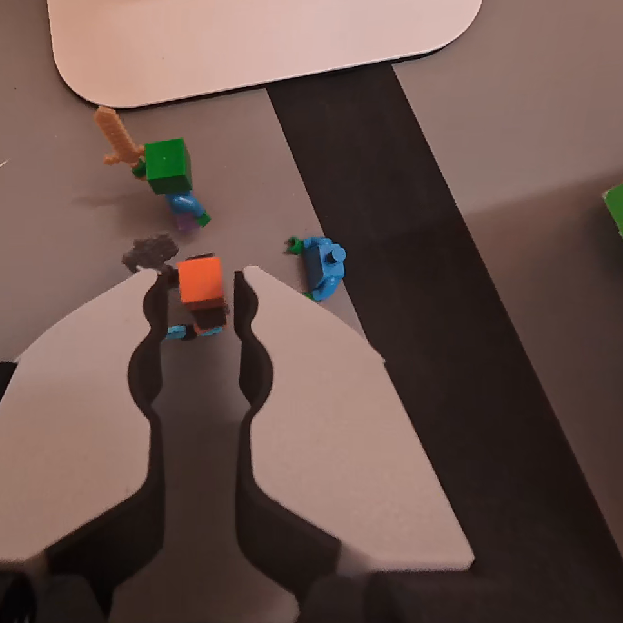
Q: what is distance of the loose blue torso @ x=322, y=264 to the camera
Answer in a sentence.
A: The distance between the lens and the loose blue torso @ x=322, y=264 is 7.0 inches.
Q: Could you estimate how far the surface at x=312, y=220 is from the camera? Answer in a sentence.
A: The distance from the camera to the surface at x=312, y=220 is 7.7 inches.
Q: Range to the black strip @ x=385, y=226? Answer in a sentence.
A: Seen from the camera, the black strip @ x=385, y=226 lies at a depth of 7.8 inches.
Q: Range to the surface at x=151, y=602? Answer in a sentence.
A: Along the camera's viewing axis, the surface at x=151, y=602 is 6.4 inches out.
Q: Tell me if the surface at x=144, y=284 is beyond 7 inches from the camera. (Y/N)
A: N
